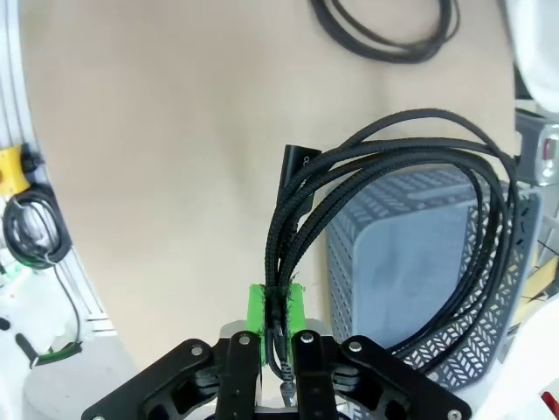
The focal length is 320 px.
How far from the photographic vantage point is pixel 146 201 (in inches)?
12.66

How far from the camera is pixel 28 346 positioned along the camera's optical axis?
36.5 cm

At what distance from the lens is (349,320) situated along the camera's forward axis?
28.8 cm

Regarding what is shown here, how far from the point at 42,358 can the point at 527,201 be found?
80.6cm

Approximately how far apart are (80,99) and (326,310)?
0.390m

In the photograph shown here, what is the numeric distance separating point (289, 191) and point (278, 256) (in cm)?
3.0

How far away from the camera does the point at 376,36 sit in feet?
0.922

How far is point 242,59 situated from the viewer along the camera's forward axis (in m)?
0.279

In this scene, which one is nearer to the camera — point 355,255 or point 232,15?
point 355,255

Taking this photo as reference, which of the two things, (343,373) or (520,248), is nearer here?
(343,373)

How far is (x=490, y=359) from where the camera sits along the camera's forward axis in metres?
0.340

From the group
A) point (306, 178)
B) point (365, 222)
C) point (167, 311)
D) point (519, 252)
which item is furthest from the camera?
point (167, 311)

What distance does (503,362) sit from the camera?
0.610 m

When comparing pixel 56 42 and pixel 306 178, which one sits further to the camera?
pixel 56 42

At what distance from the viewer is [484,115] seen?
0.329m

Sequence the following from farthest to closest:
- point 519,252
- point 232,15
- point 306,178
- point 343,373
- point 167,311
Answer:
1. point 167,311
2. point 519,252
3. point 232,15
4. point 306,178
5. point 343,373

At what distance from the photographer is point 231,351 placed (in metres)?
0.095

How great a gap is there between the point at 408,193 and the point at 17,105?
0.586 meters

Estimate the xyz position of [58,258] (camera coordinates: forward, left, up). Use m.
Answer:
(0.443, 0.378, -0.070)

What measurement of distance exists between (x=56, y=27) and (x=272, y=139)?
27.5 centimetres

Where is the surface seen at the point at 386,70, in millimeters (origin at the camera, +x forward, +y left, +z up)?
(298, -113, 156)

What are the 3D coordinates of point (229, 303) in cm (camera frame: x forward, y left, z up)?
(38.5, 6.3, -10.8)

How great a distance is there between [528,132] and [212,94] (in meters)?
1.212
